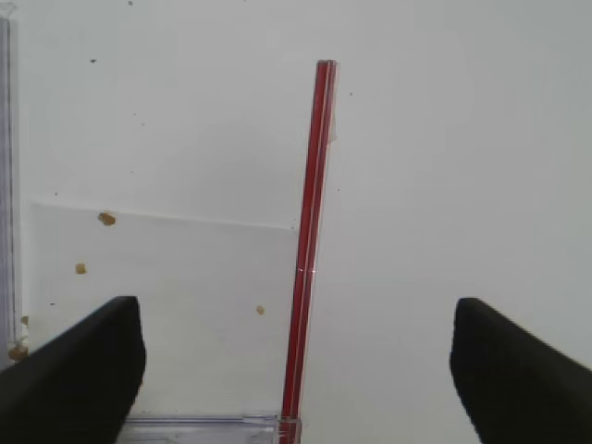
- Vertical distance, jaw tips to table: 14.3 centimetres.
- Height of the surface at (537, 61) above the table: 0.0 centimetres.
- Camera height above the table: 25.2 centimetres.
